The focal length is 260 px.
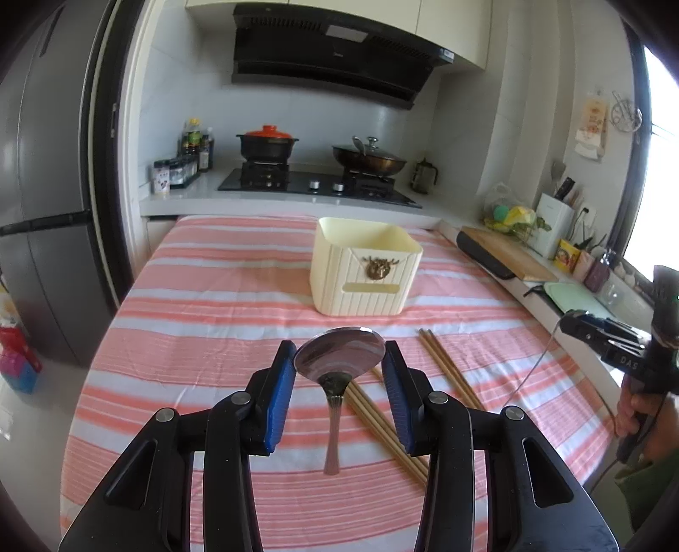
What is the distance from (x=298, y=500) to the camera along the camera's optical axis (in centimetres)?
17.8

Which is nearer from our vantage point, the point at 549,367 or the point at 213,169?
the point at 549,367

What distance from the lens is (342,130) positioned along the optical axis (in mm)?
1157

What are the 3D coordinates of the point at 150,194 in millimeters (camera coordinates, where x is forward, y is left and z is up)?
(649, 596, 276)

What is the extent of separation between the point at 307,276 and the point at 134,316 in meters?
0.33

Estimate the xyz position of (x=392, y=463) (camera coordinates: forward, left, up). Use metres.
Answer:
(0.226, -0.059, -0.193)

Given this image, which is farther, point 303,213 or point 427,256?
point 303,213

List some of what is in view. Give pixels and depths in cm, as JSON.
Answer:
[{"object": "cream utensil box", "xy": [365, 272], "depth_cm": 38.6}, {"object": "striped worktop", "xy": [212, 306], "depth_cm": 38.2}]

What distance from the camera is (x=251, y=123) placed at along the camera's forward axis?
1033 mm

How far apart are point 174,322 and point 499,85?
52.26 inches

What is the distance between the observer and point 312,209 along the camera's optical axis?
2.505 ft

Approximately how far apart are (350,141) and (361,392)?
122.8cm

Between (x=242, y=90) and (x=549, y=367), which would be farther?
(x=242, y=90)

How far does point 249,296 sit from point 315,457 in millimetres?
279

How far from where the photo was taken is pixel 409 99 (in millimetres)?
1039

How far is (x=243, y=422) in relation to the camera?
0.223 feet

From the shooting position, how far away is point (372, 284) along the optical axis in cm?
40.0

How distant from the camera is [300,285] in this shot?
476 mm
